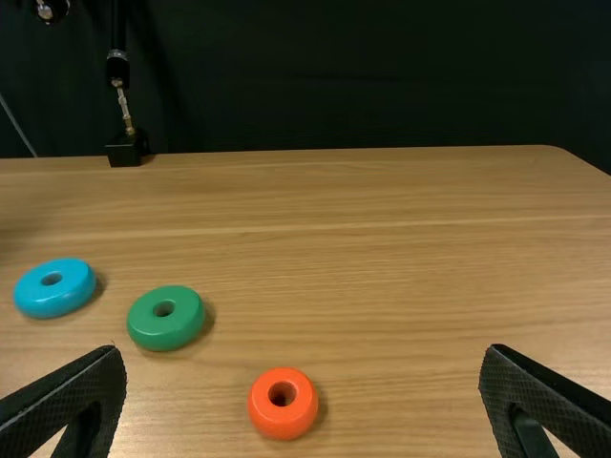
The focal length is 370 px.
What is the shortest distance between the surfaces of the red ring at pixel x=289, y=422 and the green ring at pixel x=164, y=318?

around 7 cm

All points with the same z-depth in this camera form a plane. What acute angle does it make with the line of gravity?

around 33°

